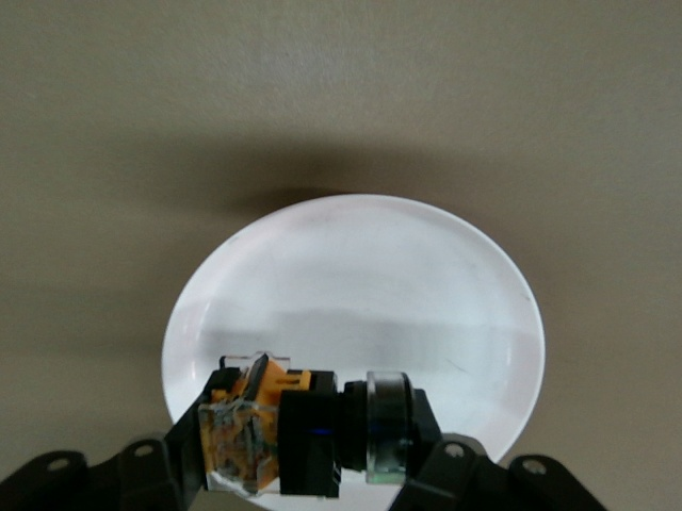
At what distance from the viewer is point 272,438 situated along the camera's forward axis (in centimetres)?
12.4

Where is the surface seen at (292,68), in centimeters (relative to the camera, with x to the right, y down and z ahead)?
(-2.1, -7.9, 17.1)

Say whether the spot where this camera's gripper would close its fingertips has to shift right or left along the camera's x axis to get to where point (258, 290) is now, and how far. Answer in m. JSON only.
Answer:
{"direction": "left", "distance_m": 0.030}

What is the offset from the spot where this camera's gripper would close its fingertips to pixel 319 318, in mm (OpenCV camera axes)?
(-1, -29, 40)

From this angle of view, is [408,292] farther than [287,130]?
Yes

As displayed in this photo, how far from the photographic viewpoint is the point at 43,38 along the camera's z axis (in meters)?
0.164

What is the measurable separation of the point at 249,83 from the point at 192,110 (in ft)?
0.089

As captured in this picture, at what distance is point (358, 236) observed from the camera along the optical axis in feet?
0.621

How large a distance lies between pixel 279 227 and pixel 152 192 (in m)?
0.059

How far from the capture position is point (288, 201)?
0.189 m

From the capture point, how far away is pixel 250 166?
7.20 inches

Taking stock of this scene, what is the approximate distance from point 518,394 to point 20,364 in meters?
0.253

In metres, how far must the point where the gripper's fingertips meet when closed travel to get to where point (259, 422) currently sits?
0.045

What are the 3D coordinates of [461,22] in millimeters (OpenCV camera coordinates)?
(49, -97, 168)

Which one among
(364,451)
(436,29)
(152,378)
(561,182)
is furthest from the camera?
(152,378)

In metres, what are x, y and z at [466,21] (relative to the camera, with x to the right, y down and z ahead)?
(0.050, -0.097, 0.168)

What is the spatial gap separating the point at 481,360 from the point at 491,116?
120 millimetres

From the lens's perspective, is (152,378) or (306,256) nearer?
(306,256)

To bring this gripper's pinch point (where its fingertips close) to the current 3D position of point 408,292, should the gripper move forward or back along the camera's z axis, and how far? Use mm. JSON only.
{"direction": "forward", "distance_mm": 38}

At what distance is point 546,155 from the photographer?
0.613 feet

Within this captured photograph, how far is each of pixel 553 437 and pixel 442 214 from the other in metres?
0.158

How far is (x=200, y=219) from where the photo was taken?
0.189 metres

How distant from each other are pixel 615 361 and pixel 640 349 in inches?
0.57

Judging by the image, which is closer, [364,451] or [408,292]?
[364,451]

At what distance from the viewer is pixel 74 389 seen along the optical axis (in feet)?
0.700

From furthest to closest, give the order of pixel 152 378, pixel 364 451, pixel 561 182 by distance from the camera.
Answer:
pixel 152 378
pixel 561 182
pixel 364 451

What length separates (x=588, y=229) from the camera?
19.9 cm
